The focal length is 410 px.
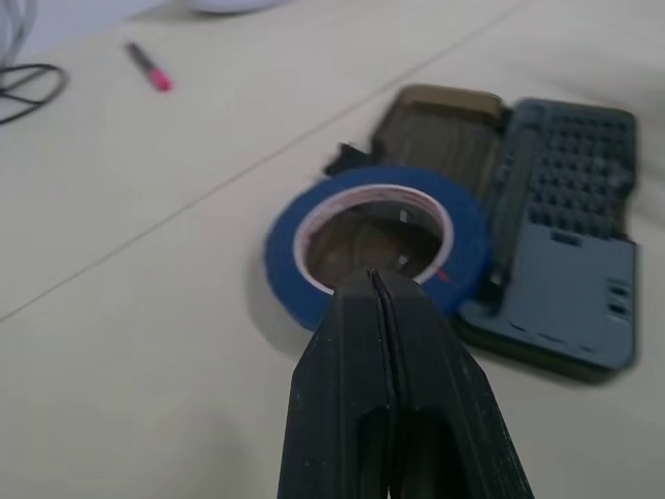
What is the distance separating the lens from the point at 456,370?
62mm

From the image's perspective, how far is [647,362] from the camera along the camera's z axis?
186 millimetres

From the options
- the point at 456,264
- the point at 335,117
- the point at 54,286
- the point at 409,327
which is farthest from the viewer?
the point at 335,117

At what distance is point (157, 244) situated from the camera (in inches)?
10.56

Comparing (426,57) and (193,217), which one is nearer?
(193,217)

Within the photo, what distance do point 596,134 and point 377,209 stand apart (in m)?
0.151

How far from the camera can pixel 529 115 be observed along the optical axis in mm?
274

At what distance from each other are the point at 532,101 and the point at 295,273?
212mm

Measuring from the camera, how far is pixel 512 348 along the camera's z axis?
0.183m

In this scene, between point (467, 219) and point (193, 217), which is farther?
point (193, 217)

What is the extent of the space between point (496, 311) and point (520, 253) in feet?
0.123

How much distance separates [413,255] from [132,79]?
360mm

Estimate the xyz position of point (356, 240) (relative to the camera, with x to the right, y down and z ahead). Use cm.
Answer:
(1.3, -0.6, 23.5)

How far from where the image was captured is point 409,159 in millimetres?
275

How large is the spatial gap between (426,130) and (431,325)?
0.820 ft

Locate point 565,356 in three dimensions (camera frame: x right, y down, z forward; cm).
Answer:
(9.9, 4.5, 17.4)

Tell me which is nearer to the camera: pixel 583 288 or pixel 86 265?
pixel 583 288

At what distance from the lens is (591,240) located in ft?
0.680

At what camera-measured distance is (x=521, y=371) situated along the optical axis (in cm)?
18.9

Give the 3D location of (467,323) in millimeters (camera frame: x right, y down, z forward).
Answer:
(61, 33, 187)

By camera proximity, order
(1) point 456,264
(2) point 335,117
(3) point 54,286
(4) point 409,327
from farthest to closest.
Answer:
(2) point 335,117, (3) point 54,286, (1) point 456,264, (4) point 409,327

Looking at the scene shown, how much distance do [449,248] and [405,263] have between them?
0.103ft

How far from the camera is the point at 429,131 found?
0.291 meters
